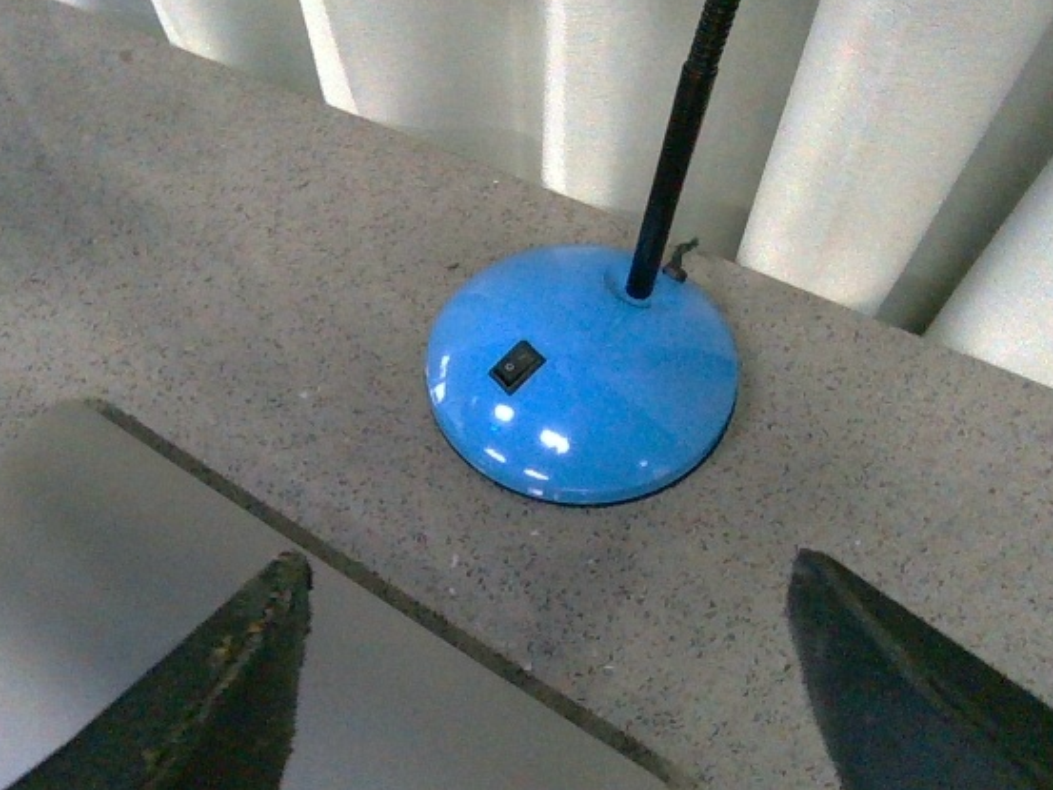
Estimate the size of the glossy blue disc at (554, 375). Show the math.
True span: about 13.6 cm
Opposite edges: (427, 375), (737, 375)
Apparent span = 737 - 427 = 310 px
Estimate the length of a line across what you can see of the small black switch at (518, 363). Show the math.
True span: about 2.0 cm
Opposite edges: (500, 383), (533, 349)
Apparent span = sqrt((533 - 500)^2 + (383 - 349)^2) = 47 px
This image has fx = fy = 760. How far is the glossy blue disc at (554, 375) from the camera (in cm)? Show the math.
Distance from the camera = focal length * true span / apparent span = 760 * 13.6 / 310 = 33.3 cm
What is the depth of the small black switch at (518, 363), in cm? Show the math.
Distance from the camera = focal length * true span / apparent span = 760 * 2.0 / 47 = 32.3 cm
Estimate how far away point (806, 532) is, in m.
0.299
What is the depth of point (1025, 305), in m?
0.317
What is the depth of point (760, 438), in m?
0.325
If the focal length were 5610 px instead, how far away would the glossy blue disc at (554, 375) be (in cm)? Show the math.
Distance from the camera = focal length * true span / apparent span = 5610 * 13.6 / 310 = 246.1 cm
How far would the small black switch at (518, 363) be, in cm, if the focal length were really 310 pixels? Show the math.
Distance from the camera = focal length * true span / apparent span = 310 * 2.0 / 47 = 13.2 cm
